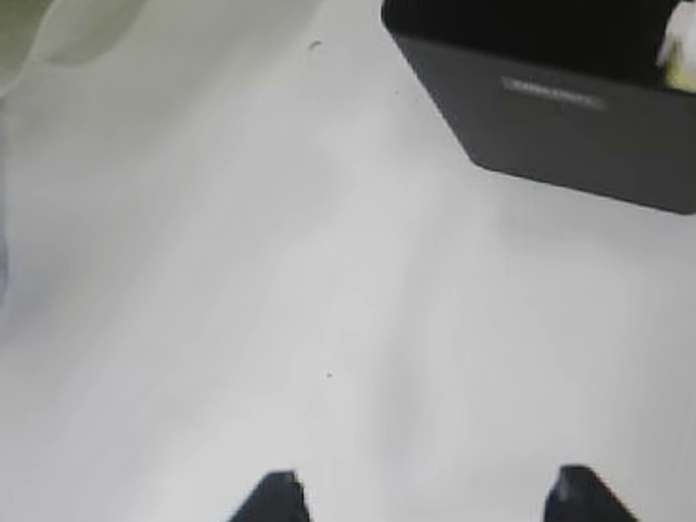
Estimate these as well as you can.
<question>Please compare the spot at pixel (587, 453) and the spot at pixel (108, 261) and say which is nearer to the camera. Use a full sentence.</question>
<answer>Between the spot at pixel (108, 261) and the spot at pixel (587, 453), the nearer to the camera turns out to be the spot at pixel (587, 453).</answer>
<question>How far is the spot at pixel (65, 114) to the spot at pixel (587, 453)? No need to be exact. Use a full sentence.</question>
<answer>The Euclidean distance from the spot at pixel (65, 114) to the spot at pixel (587, 453) measures 222mm.</answer>
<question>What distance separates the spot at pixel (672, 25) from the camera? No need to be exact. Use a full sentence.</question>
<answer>Seen from the camera, the spot at pixel (672, 25) lies at a depth of 161mm.</answer>
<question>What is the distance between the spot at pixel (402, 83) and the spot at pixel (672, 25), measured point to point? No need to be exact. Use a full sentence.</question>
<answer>The distance of the spot at pixel (402, 83) from the spot at pixel (672, 25) is about 154mm.</answer>
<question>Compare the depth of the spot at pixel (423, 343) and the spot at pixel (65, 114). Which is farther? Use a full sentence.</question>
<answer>Looking at the spot at pixel (423, 343) and the spot at pixel (65, 114), the one further back is the spot at pixel (65, 114).</answer>
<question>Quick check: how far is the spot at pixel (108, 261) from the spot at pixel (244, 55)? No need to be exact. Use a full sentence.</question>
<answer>Measured point to point, the spot at pixel (108, 261) and the spot at pixel (244, 55) are 86mm apart.</answer>
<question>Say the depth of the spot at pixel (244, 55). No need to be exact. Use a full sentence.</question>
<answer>The camera sees the spot at pixel (244, 55) at a depth of 331mm.</answer>
